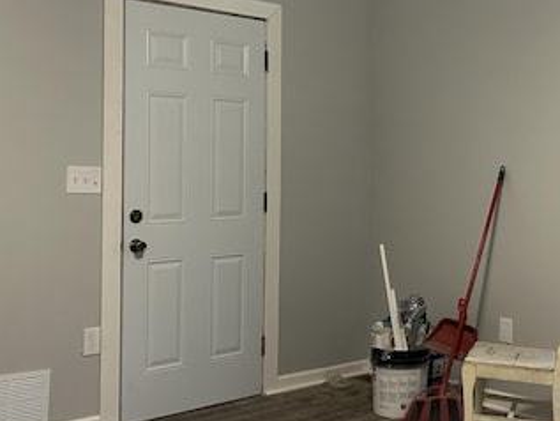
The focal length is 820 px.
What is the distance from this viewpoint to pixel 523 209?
399cm

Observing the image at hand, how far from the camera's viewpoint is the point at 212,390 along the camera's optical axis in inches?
171

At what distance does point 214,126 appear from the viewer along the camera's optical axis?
4.27 metres

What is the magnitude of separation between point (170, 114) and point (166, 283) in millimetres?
827

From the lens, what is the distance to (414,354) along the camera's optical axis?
13.4ft

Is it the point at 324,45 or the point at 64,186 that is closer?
the point at 64,186

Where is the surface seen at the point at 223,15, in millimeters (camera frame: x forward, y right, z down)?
(4250, -287, -1004)

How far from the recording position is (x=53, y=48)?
149 inches

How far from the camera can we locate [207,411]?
14.0 feet

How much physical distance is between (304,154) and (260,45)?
0.66 metres

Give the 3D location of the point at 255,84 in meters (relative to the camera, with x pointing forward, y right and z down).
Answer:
(4.40, -0.13, -0.67)

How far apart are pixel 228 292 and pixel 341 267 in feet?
2.48

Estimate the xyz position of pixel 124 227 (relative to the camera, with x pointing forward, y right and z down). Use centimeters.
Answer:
(401, -72, 7)

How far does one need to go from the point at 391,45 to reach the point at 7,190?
2249mm

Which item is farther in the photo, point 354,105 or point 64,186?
point 354,105

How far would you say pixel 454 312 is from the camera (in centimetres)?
438

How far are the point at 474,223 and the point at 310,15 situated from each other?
1488 mm

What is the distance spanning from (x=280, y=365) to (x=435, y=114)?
1.61 meters

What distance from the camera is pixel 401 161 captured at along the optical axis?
470 centimetres

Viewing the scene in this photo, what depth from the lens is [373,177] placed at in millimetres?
4889
